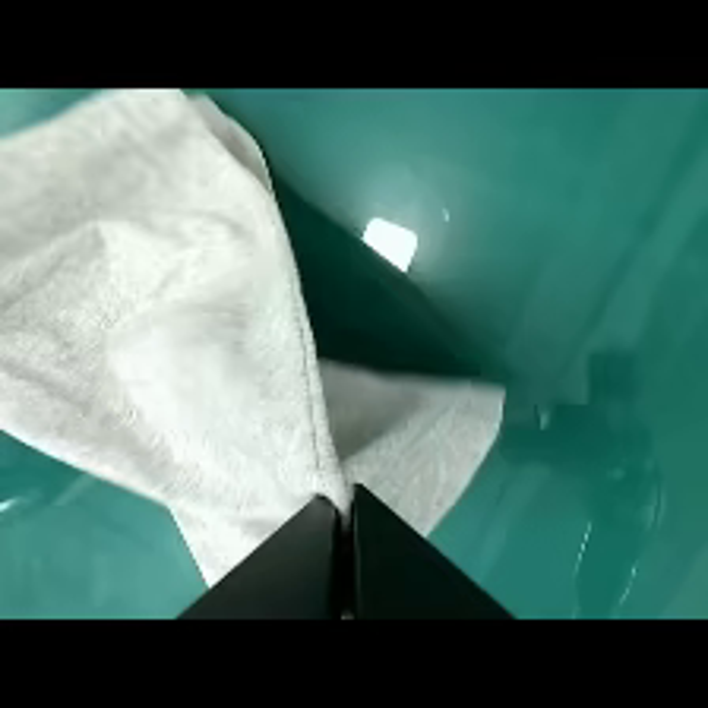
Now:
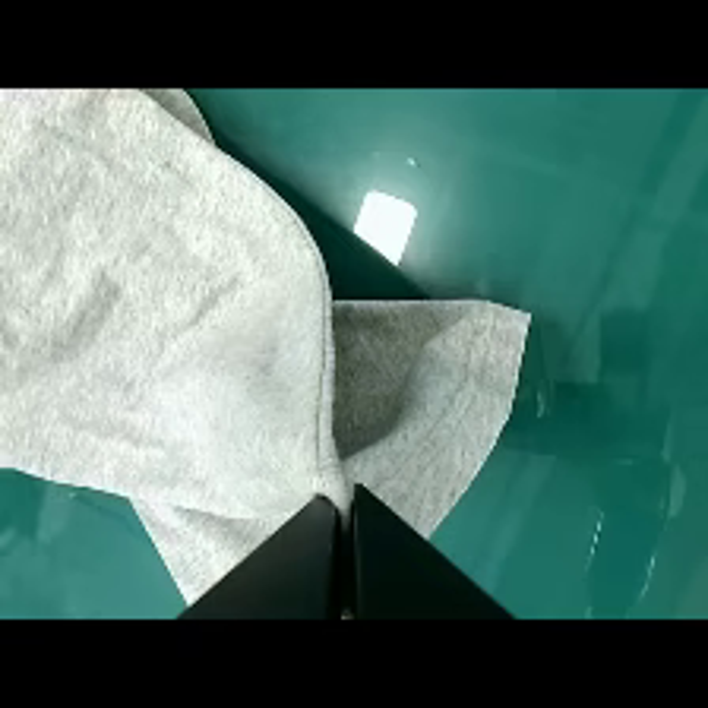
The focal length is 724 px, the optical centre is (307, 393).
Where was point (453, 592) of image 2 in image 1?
on the gripper
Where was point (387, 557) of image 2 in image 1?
on the gripper
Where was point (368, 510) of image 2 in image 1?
on the gripper
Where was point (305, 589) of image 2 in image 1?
on the gripper
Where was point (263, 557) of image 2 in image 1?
on the gripper
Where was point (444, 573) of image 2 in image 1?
on the gripper
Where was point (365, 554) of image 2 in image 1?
on the gripper
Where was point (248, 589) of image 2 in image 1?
on the gripper
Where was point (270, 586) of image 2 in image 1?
on the gripper
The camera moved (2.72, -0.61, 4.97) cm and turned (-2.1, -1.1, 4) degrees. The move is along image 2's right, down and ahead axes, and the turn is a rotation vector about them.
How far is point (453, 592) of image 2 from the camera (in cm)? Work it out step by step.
Match in image 1: it moves with the camera, so can't triangulate
Depth ≈ 11.1 cm
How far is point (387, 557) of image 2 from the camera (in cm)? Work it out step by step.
Match in image 1: it moves with the camera, so can't triangulate
Depth ≈ 12.4 cm
